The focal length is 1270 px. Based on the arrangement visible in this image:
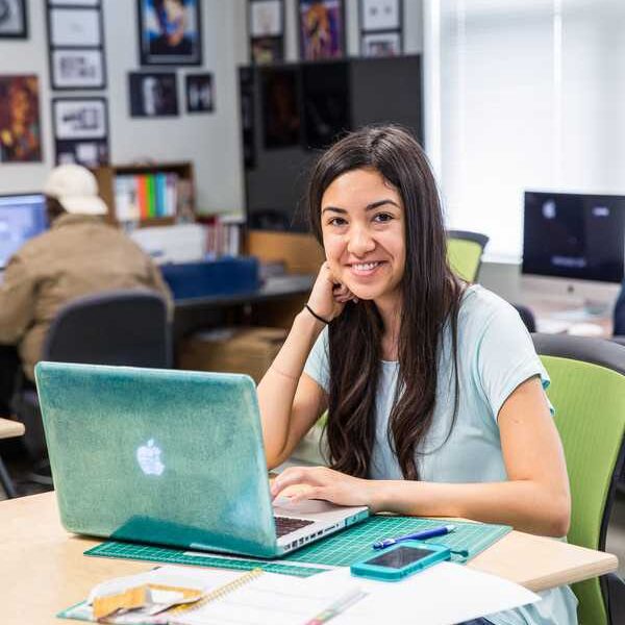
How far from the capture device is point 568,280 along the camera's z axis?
4691mm

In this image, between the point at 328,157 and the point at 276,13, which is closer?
the point at 328,157

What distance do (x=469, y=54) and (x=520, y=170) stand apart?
0.59 meters

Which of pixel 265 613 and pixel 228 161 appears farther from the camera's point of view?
pixel 228 161

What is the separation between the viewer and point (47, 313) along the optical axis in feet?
15.0

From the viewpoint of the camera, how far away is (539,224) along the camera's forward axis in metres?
4.80

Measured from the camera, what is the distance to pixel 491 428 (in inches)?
76.4

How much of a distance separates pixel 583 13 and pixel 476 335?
3521 mm

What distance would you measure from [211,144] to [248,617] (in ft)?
17.6

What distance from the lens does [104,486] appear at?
67.6 inches

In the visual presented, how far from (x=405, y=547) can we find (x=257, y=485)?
0.20 m

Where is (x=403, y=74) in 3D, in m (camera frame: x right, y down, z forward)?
(0.37, -0.96, 5.14)

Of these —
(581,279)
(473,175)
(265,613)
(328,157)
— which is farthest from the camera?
(473,175)

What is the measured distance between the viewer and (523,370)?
1.85 meters

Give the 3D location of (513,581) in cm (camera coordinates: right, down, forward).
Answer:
(23, 31, 148)

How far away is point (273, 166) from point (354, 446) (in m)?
3.84

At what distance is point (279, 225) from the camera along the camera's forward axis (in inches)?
232

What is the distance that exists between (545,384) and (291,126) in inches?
153

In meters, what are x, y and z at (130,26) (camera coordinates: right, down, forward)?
(-0.89, -1.39, 6.21)

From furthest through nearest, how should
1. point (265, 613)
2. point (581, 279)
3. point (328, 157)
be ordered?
point (581, 279), point (328, 157), point (265, 613)

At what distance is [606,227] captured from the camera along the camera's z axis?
455cm

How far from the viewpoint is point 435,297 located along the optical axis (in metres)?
1.98
